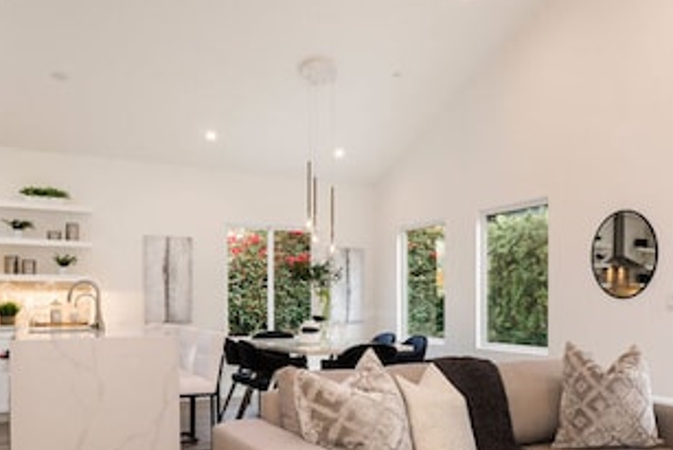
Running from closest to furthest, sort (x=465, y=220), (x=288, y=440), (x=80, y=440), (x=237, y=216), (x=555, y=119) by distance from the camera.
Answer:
1. (x=288, y=440)
2. (x=80, y=440)
3. (x=555, y=119)
4. (x=465, y=220)
5. (x=237, y=216)

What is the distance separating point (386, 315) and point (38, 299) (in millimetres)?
3789

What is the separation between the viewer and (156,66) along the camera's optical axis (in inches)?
255

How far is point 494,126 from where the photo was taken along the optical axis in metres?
6.44

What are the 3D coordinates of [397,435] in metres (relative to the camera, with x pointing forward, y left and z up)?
(2.36, -0.23, -0.78)

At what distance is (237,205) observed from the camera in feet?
27.3

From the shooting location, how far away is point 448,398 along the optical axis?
8.50ft

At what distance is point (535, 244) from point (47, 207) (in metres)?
4.94

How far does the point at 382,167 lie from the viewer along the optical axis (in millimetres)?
8480

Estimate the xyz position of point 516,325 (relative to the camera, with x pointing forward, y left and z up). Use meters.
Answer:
(6.15, -1.77, -0.99)

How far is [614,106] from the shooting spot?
499cm

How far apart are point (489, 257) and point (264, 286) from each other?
9.92 feet

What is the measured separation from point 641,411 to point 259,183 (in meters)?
6.28

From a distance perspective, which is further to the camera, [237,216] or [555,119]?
[237,216]

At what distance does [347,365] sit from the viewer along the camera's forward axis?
4.87 m

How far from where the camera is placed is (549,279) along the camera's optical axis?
5.58 m

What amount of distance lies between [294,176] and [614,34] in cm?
453

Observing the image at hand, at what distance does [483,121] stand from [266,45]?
215 centimetres

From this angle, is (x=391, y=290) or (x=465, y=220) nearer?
(x=465, y=220)

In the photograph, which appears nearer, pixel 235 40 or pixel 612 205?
pixel 612 205

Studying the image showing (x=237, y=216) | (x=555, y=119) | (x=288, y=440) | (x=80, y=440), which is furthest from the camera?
(x=237, y=216)

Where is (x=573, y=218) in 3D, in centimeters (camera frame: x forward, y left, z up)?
(534, -202, 6)

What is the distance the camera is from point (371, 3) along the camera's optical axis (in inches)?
225
